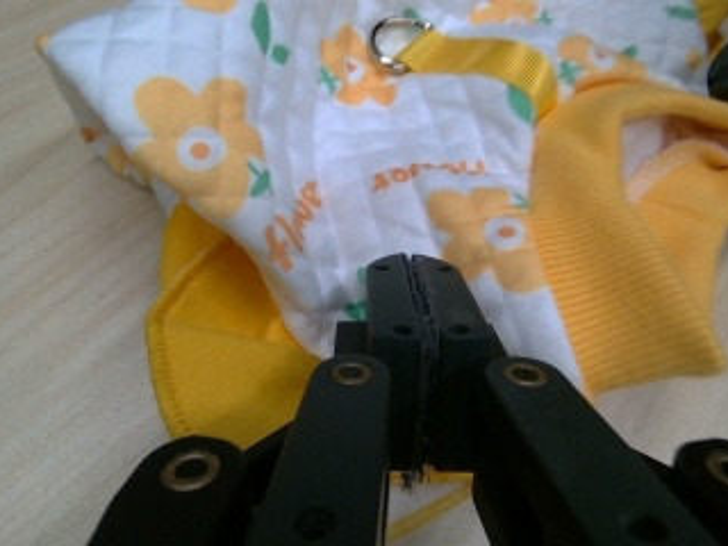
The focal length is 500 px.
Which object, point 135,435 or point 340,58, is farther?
point 340,58

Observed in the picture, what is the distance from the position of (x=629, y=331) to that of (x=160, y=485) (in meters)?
0.080

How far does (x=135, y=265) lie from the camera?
128 millimetres

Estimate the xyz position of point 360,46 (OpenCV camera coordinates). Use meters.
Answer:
(-0.001, -0.068, 0.147)

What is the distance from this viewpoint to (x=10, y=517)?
9.8 cm

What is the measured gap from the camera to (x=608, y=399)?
0.129 m

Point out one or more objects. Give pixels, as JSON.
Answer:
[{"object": "metal ring", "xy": [396, 42]}]

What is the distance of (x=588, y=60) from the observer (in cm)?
14.1

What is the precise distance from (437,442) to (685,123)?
129 millimetres

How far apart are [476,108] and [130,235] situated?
9.6 centimetres

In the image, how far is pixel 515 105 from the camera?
11.8cm

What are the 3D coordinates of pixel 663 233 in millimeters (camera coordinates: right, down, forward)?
(71, -9, 116)

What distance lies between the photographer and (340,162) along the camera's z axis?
11.9 cm

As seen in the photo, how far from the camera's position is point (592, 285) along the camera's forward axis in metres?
0.094

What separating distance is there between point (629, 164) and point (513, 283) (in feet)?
0.248

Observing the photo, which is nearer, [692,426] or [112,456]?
[112,456]

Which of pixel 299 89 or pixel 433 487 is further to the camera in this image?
pixel 299 89

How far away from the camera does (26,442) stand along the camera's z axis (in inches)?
4.14
